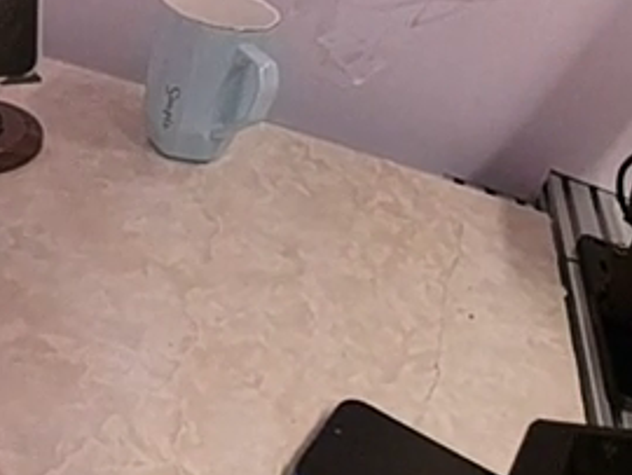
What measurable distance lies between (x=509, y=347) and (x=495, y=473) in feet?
0.407

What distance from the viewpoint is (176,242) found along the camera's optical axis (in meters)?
0.514

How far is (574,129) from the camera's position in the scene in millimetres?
726

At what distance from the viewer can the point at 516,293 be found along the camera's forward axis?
56.6 cm

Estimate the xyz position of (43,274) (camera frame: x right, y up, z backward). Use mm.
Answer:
(-156, -19, -457)

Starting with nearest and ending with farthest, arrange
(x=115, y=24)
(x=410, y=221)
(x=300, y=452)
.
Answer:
(x=300, y=452) → (x=410, y=221) → (x=115, y=24)

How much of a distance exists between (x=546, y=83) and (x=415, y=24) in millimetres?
128

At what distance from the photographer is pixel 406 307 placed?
51.9cm

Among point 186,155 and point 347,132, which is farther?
point 347,132

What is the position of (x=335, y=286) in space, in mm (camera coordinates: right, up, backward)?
(12, -31, -518)

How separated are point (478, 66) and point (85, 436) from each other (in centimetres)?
48.4

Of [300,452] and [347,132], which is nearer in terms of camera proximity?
[300,452]

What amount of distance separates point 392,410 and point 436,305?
111 mm

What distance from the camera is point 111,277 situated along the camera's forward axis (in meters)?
0.471

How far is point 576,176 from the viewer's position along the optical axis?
751 mm

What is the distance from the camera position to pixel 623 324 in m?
0.545

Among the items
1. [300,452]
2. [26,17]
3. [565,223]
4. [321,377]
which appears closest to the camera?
[300,452]

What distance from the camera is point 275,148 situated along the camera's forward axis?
64.6 cm

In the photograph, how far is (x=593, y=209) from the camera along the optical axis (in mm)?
716

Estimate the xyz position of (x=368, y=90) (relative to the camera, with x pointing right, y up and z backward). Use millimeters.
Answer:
(45, 132, -737)

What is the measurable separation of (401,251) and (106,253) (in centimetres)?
20.4

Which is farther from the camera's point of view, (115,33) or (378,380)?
(115,33)

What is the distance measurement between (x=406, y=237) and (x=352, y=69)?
20.8 centimetres
